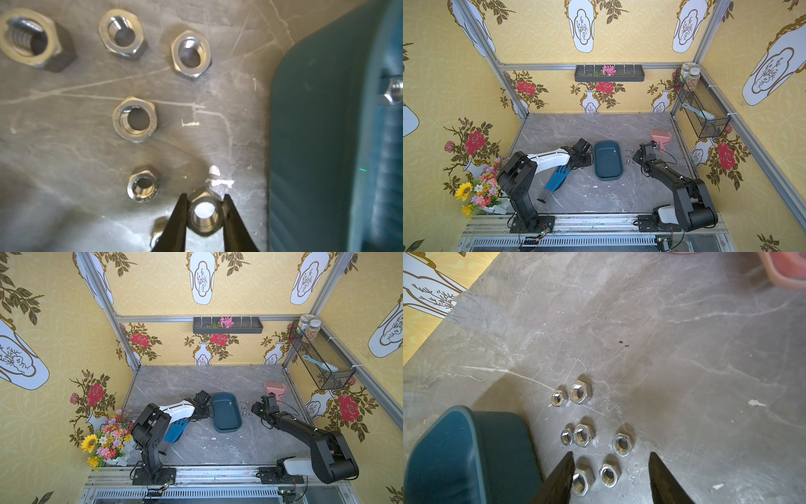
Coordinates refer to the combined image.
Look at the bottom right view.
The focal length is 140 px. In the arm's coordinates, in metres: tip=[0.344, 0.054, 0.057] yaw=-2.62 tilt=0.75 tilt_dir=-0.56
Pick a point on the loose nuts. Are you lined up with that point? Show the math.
Loose nuts: pixel (580, 391)
Spot straight below the gripper: (628, 443)
Error right in the picture ≈ -0.059 m
Error up in the picture ≈ 0.049 m
Picture right, in the arm's axes = (cos(yaw), sin(yaw)) = (cos(-2.62), sin(-2.62)) = (-0.867, -0.498)
Picture up, in the arm's axes = (-sin(yaw), cos(yaw)) = (0.498, -0.867)
Move = error right * picture right + error up * picture up = -0.059 * (-0.867, -0.498) + 0.049 * (0.498, -0.867) = (0.076, -0.013) m
New position = tip + move = (0.344, 0.054) + (0.076, -0.013) = (0.420, 0.041) m
Length of the move = sqrt(0.076^2 + (-0.013)^2) = 0.077 m
Lined up (within 0.02 m)? 0.077 >= 0.02, so no
